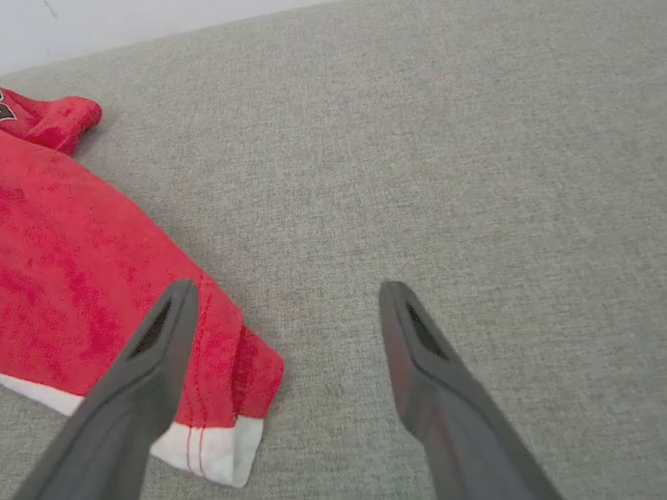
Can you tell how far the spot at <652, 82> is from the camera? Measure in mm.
It's roughly 251mm from the lens.

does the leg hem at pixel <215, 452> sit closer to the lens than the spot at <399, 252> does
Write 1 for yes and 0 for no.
1

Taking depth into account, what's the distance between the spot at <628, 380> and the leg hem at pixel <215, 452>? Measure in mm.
roughly 137mm

